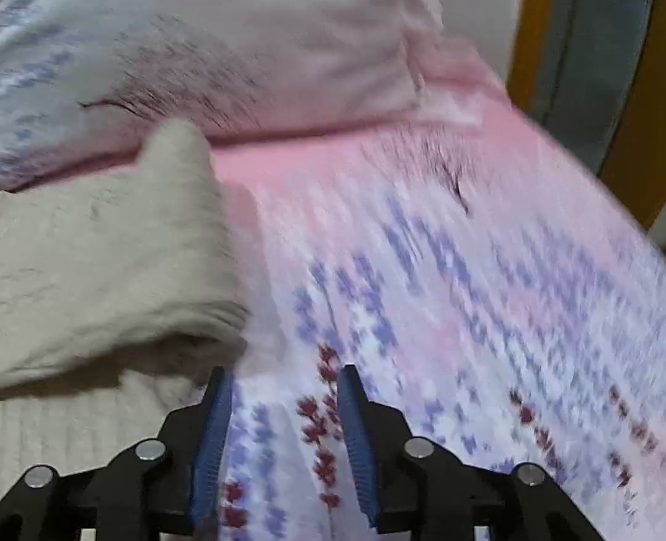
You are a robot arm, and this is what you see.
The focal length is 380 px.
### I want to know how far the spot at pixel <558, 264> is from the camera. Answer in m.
approximately 0.196 m

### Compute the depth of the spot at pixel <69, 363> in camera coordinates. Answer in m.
approximately 0.131 m

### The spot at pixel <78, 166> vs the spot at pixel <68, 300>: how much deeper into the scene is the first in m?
approximately 0.073 m

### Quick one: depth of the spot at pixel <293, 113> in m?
approximately 0.243 m

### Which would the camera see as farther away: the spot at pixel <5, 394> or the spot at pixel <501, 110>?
the spot at pixel <501, 110>

